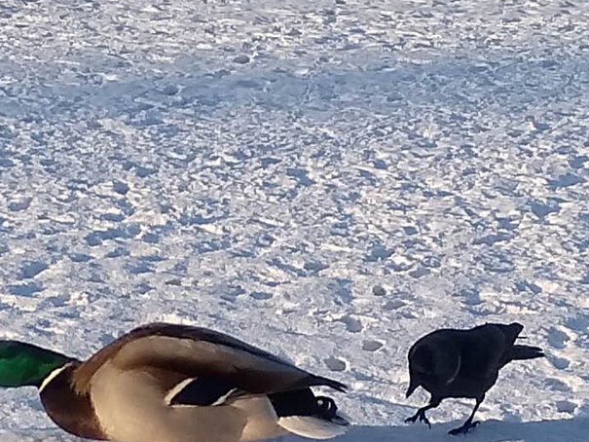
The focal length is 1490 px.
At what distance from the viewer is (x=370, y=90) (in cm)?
942

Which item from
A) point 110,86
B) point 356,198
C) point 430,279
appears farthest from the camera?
point 110,86

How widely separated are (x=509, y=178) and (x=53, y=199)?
230 cm

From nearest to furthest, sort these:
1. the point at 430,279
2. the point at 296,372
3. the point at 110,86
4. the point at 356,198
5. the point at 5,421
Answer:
the point at 296,372, the point at 5,421, the point at 430,279, the point at 356,198, the point at 110,86

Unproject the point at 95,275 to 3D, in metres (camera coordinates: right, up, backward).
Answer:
(-0.83, -0.23, -6.21)

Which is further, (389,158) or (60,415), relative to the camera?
(389,158)

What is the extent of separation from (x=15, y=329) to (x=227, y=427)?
3103mm

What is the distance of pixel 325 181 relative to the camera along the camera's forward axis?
298 inches

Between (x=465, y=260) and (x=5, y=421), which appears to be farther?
(x=465, y=260)

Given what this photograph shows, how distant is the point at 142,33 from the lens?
35.5ft

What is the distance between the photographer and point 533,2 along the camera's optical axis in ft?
39.5

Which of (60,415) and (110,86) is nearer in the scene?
(60,415)

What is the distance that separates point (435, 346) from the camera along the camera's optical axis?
304 cm

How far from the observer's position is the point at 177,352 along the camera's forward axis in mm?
2643

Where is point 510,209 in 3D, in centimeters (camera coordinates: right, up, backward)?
(102, 5, -715)

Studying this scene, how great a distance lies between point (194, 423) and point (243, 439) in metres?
0.12

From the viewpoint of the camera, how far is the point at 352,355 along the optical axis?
544cm

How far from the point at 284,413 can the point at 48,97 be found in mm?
6746

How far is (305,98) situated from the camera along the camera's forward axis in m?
9.19

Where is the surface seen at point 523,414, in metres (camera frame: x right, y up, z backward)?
(0.74, -0.63, -4.90)

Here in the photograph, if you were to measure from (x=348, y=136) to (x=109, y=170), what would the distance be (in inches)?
56.9

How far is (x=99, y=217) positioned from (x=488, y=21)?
17.0ft

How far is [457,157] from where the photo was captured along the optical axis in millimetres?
8008
